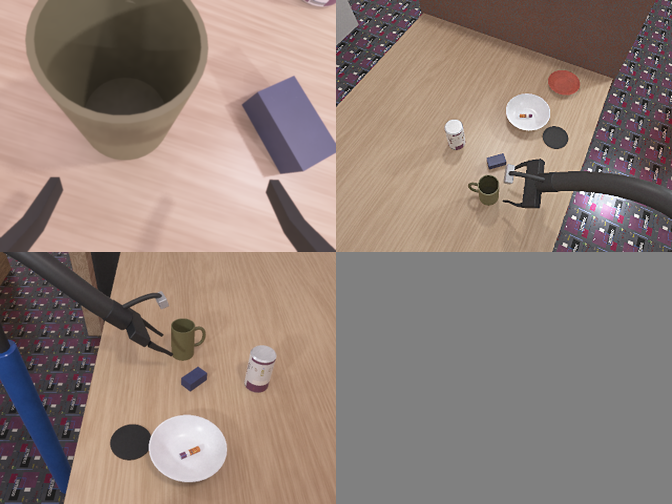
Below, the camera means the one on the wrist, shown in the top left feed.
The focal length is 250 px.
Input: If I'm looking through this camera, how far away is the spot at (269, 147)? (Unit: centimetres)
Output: 20.4cm
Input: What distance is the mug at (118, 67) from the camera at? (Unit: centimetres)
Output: 18.4cm
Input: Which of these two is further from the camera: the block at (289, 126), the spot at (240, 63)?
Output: the spot at (240, 63)
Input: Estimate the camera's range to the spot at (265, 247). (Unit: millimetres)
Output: 188mm
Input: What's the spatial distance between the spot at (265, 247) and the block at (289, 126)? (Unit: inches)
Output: 3.7in
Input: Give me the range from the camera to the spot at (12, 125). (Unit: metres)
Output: 0.185m
